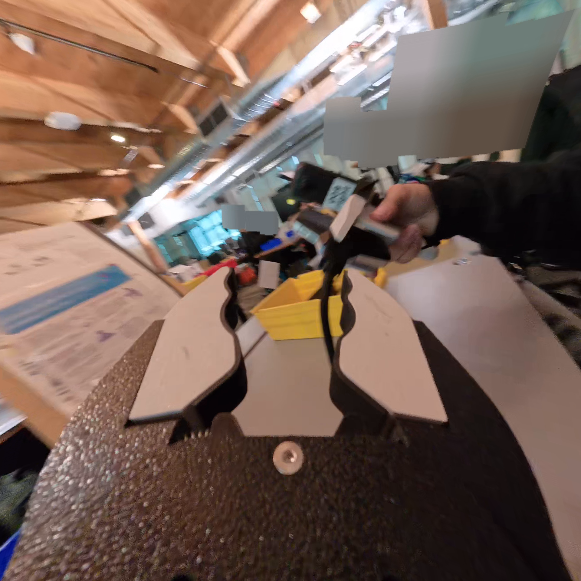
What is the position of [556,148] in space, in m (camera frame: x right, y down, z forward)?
(0.923, -0.492, 0.846)

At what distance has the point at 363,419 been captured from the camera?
0.219 ft

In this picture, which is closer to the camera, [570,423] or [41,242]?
[570,423]

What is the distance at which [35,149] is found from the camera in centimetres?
346.3

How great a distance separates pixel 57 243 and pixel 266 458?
2.257ft

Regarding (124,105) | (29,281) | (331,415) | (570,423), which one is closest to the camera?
(570,423)

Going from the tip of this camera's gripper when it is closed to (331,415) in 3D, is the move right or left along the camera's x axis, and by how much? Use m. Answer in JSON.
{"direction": "right", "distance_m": 0.060}

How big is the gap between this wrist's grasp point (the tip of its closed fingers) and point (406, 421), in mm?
98

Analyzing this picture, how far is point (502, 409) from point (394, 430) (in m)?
0.296

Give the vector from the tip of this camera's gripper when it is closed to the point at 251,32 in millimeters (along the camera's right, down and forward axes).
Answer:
(-548, -3598, 3267)

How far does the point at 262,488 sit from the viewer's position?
1.77 inches

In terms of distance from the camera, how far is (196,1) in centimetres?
264.0

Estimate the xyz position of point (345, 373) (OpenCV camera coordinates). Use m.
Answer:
(0.016, 0.024, 0.071)

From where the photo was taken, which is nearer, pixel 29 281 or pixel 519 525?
pixel 519 525

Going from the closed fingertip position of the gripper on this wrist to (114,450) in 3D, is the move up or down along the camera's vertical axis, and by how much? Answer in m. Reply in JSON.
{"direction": "down", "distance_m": 0.046}

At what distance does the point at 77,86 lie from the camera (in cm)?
292.3

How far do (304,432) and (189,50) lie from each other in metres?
4.053

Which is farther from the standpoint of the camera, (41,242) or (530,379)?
(41,242)

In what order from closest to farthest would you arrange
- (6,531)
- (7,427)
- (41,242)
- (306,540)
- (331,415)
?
(306,540) < (331,415) < (41,242) < (6,531) < (7,427)

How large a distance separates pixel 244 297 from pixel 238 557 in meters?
4.917

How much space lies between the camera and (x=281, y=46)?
11.361 ft

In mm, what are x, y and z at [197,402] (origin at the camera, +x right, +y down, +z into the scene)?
(-24, 29, 63)

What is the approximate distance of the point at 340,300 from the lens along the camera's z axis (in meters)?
0.473

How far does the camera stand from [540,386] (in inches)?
10.35

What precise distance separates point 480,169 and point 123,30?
338.0 cm

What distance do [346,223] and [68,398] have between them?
45.5cm

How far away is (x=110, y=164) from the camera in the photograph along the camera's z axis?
4238 mm
